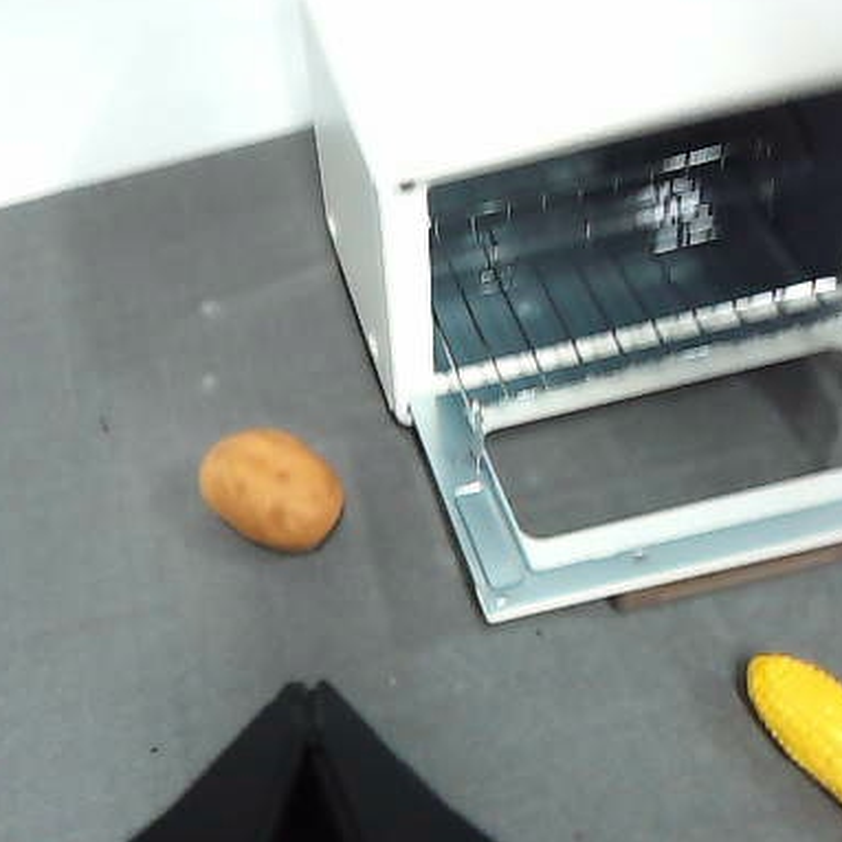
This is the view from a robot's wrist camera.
The vector from the potato located at (271, 486) to the oven located at (643, 273) has a length of 29 centimeters.
In reality, the potato is 9 centimeters wide.
For the oven versus the potato, closer to the camera is the potato.
